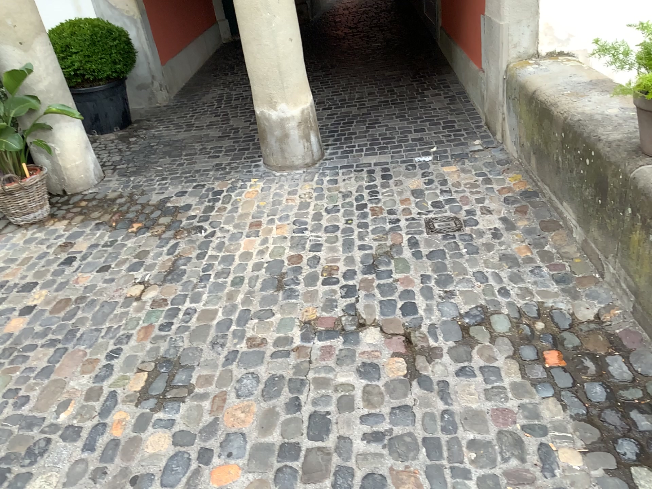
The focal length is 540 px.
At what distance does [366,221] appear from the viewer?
3.12 meters

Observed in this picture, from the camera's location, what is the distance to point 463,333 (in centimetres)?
223

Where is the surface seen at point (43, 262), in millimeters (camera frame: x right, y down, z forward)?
(-1622, 102, 3191)

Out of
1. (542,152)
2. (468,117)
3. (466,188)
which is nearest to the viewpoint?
(542,152)

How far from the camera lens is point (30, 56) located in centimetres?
361

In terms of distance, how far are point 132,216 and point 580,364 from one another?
9.15 feet

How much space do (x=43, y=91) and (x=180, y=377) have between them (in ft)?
8.32

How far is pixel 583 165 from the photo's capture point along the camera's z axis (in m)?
2.44

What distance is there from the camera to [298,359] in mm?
2229

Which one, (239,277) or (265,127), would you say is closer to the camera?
(239,277)

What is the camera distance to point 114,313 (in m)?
2.67

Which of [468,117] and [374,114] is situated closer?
[468,117]

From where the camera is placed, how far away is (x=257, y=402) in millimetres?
2047

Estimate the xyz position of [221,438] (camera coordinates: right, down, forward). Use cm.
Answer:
(-35, 68, 192)

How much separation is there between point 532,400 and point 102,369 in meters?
1.72

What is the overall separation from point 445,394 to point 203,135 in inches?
139

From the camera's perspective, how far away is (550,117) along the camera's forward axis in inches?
109

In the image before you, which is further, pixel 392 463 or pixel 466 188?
pixel 466 188

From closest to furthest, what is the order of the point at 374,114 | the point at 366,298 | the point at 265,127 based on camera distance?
the point at 366,298, the point at 265,127, the point at 374,114

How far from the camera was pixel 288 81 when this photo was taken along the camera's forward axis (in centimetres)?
359

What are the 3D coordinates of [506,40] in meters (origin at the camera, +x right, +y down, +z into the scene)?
(1.17, -1.27, 3.40)

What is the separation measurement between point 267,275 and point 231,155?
5.75 ft

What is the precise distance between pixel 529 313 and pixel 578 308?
194 millimetres
